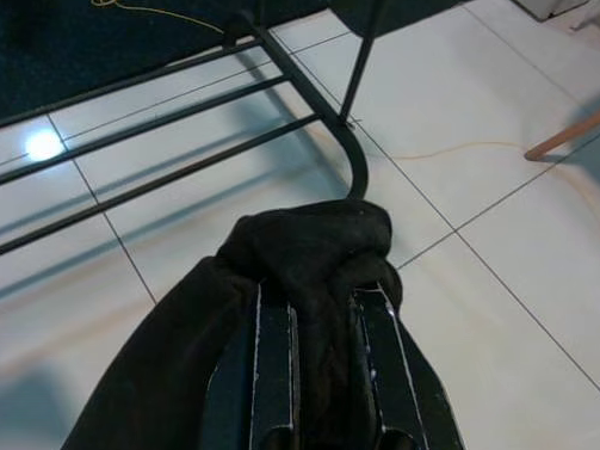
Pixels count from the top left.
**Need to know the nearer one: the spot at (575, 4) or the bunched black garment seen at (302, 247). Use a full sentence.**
Looking at the spot at (575, 4) and the bunched black garment seen at (302, 247), what sits nearer the lens is the bunched black garment seen at (302, 247).

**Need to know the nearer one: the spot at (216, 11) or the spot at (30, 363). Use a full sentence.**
Looking at the spot at (216, 11) and the spot at (30, 363), what sits nearer the lens is the spot at (30, 363).

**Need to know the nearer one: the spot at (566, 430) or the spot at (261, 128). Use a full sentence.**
Looking at the spot at (566, 430) and the spot at (261, 128), what sits nearer the lens is the spot at (566, 430).

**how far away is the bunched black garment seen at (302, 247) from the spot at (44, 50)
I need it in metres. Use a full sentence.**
The distance of the spot at (44, 50) from the bunched black garment seen at (302, 247) is about 1.134 m.

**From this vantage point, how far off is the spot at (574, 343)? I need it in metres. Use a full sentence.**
From the lens, the spot at (574, 343) is about 0.908 m away.

